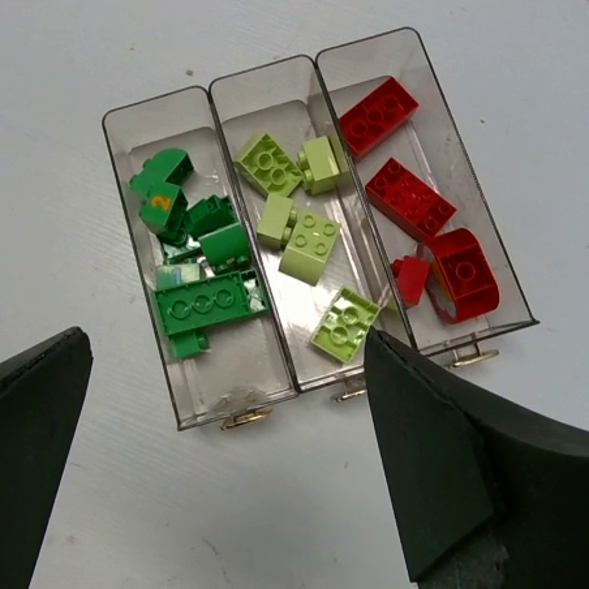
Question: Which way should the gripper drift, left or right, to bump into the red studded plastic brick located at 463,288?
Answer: Right

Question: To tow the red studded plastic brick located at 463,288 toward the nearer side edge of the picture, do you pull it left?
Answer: No

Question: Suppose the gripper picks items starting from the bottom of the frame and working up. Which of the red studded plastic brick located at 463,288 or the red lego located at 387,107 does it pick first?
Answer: The red studded plastic brick

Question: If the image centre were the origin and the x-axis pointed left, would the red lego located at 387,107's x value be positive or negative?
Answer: Negative

